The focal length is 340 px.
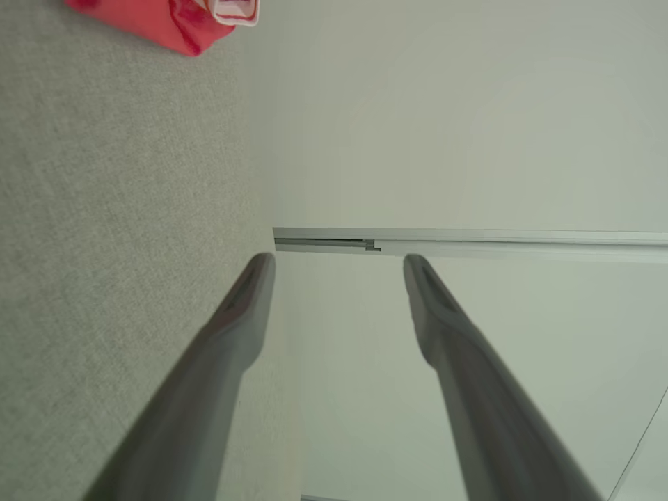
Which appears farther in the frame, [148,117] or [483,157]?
[483,157]

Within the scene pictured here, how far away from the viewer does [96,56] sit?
15.4 cm

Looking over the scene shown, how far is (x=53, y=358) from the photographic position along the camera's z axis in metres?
0.14

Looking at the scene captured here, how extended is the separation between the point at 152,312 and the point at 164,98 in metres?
0.12

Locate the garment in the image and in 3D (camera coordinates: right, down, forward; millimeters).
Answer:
(169,21), at (-88, -123, 179)

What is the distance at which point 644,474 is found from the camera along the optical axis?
97.3 centimetres

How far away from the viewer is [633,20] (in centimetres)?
49.9

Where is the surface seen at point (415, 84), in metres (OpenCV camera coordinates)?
(0.148, -0.303, 0.601)

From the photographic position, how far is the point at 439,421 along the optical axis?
0.98m

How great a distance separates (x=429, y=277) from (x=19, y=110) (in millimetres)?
158

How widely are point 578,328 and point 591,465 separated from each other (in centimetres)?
52.7

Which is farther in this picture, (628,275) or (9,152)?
(628,275)

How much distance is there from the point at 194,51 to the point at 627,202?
0.79 m

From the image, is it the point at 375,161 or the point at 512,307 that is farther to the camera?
the point at 512,307

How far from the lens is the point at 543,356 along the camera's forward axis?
0.83 meters

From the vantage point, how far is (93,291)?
6.27 inches

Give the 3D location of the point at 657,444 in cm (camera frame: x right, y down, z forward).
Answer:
(93.5, 56.5, 90.9)

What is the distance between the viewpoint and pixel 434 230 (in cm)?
72.3
